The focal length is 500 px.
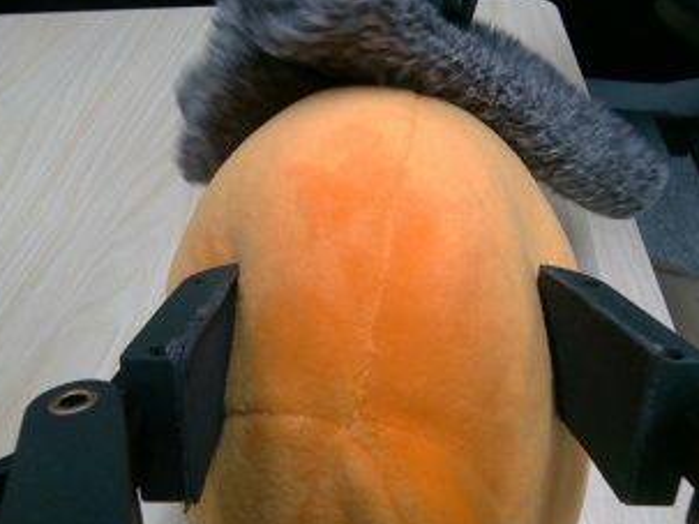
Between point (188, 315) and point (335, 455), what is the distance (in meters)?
0.031

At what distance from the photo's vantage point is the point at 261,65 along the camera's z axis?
131 millimetres

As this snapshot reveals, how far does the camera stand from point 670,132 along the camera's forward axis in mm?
1333

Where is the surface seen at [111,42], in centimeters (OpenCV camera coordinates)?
(-19.8, -18.2, 41.4)

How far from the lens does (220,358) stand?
8.2 centimetres

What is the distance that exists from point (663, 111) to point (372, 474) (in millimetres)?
1573

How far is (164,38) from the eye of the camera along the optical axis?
41.0 centimetres

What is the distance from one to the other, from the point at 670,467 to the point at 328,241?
0.197 feet

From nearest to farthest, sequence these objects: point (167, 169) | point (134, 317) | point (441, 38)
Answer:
1. point (441, 38)
2. point (134, 317)
3. point (167, 169)

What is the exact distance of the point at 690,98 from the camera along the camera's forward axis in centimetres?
128.8

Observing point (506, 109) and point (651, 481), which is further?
point (506, 109)

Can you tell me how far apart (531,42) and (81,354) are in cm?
34.7

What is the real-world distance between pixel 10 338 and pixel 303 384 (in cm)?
19.8

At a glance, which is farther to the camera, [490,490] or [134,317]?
[134,317]

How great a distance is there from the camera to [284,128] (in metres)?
0.097

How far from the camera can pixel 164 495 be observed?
0.069 meters

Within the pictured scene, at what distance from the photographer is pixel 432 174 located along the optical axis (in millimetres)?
88

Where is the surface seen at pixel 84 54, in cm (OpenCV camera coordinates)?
(-21.5, -16.8, 40.2)

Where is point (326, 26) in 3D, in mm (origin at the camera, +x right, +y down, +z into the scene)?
(-6, -56, 119)

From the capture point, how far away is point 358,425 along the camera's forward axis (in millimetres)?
76

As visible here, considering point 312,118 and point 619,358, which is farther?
point 312,118

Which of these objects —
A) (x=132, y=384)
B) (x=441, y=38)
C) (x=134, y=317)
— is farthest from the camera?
(x=134, y=317)
